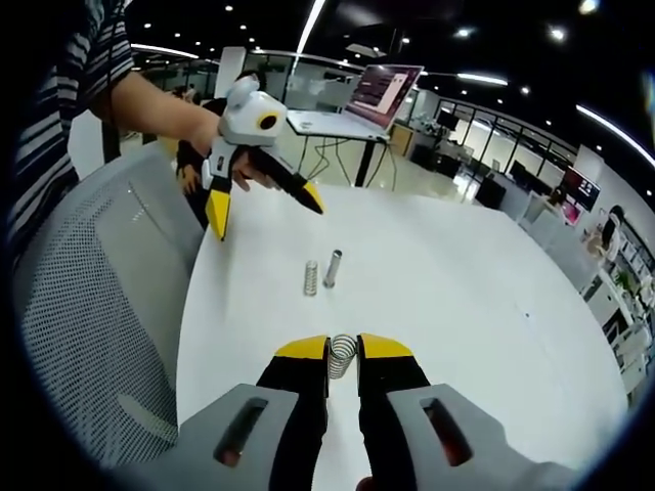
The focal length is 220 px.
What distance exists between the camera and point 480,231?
0.58 meters

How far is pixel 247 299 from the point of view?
0.807ft

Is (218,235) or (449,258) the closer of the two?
(218,235)

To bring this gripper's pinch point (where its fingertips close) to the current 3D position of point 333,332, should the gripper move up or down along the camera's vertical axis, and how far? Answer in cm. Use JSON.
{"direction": "down", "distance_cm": 4.2}

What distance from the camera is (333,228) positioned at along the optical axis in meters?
0.41

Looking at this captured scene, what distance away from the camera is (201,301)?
224 millimetres

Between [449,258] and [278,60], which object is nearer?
[449,258]

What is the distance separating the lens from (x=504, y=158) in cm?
370.3

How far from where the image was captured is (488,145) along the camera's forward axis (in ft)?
13.21

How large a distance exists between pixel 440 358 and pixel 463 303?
129 mm

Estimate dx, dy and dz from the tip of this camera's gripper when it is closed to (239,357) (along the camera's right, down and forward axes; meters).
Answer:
(-0.103, 0.056, 0.060)

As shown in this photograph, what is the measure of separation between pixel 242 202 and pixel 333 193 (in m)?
0.22

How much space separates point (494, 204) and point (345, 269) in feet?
14.92

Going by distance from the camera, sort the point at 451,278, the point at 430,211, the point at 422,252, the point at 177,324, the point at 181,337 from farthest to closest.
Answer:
the point at 430,211 > the point at 422,252 > the point at 451,278 > the point at 177,324 > the point at 181,337

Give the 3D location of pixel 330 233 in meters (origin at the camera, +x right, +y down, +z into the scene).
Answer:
(-0.010, -0.018, 0.392)

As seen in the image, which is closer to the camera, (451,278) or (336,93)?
(451,278)

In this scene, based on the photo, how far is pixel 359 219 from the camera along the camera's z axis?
1.501ft

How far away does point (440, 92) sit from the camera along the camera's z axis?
4.43m

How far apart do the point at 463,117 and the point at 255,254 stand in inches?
251.33

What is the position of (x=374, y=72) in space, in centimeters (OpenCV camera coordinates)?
(13.9, -62.4, 60.0)

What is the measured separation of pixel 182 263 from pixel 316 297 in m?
0.20

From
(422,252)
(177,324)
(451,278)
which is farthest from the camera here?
(422,252)

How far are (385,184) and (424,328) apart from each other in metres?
2.98

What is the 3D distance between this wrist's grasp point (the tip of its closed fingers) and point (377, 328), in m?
0.14

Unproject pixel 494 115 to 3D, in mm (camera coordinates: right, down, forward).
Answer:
(4024, -3255, 3646)

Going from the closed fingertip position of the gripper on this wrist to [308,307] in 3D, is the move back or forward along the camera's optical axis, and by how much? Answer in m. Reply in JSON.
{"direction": "forward", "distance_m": 0.133}

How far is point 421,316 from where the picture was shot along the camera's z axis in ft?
0.91
